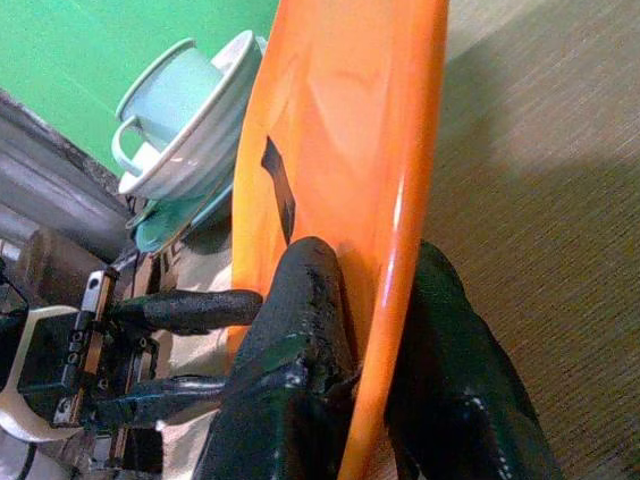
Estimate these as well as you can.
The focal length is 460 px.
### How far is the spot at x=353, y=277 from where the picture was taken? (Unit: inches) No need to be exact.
Around 4 in.

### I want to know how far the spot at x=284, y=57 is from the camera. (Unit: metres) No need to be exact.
About 0.20 m.

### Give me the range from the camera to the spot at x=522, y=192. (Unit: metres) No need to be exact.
About 0.16 m.

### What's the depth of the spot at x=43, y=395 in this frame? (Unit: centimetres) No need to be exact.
About 20 cm from the camera.

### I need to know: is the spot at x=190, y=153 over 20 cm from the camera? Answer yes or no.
Yes

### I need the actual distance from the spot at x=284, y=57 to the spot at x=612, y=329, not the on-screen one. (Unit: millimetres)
My estimate is 162 mm.

